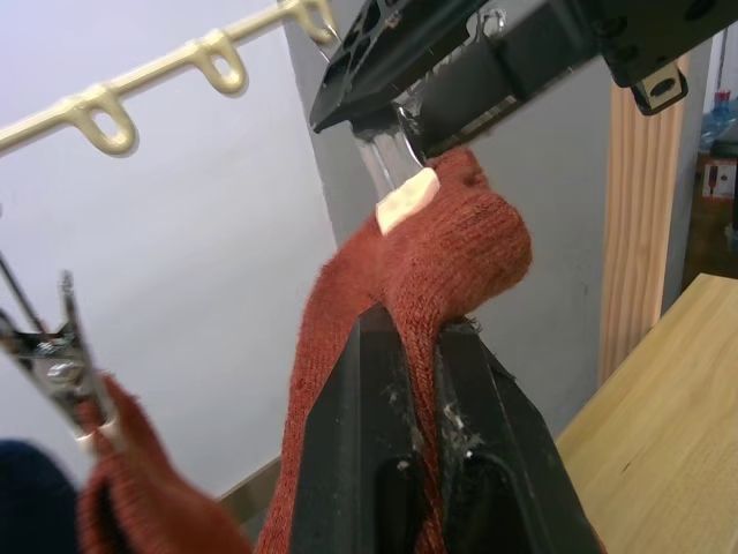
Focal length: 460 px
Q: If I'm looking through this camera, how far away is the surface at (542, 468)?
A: 0.060 m
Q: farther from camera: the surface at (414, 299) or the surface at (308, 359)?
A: The surface at (308, 359)
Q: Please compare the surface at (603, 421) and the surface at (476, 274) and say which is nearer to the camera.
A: The surface at (476, 274)
